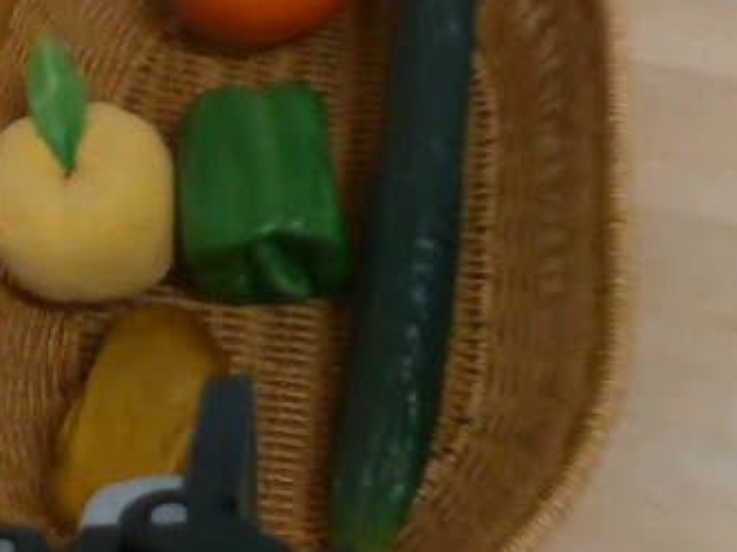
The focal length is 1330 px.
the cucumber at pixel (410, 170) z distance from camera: 51.7 centimetres
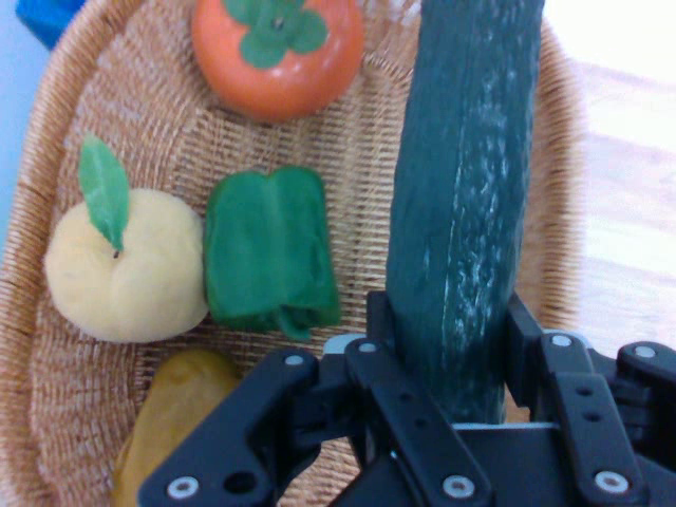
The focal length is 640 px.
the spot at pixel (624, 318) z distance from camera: 35.2 centimetres
